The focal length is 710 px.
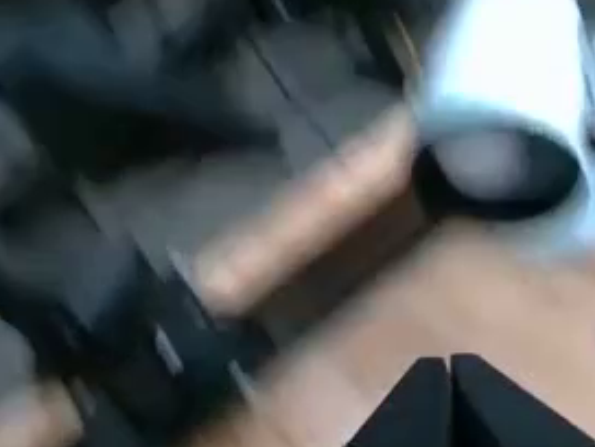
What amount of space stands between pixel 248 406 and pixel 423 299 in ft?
0.487

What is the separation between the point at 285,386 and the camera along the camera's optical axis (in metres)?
0.511

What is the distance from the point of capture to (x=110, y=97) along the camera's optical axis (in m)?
0.205

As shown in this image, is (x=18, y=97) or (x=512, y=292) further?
(x=512, y=292)

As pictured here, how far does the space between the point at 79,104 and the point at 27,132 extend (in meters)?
0.021

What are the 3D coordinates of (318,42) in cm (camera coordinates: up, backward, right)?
(83.8, -335.5, 10.7)

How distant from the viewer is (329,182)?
68.2 cm

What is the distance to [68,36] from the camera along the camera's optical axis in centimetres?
20.6

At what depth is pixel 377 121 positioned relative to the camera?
8.235 feet

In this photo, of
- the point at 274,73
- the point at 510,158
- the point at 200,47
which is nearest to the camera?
the point at 200,47

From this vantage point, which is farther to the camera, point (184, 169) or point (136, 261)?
point (136, 261)

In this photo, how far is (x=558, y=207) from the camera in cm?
43.1

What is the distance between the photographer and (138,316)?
1.594 feet

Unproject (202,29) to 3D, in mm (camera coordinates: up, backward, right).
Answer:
(64, -244, -31)

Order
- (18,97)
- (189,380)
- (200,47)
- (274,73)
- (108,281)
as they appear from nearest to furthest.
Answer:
(18,97), (200,47), (108,281), (189,380), (274,73)

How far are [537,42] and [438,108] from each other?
0.077 m

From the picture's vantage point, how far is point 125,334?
1.555 ft

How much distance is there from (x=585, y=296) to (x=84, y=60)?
35.0cm

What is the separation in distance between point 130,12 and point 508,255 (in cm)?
34.7

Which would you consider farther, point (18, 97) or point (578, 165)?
point (578, 165)

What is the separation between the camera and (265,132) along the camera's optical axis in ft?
0.613

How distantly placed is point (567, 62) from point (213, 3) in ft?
0.841

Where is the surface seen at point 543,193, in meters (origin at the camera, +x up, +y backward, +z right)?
(0.019, -0.442, 0.159)
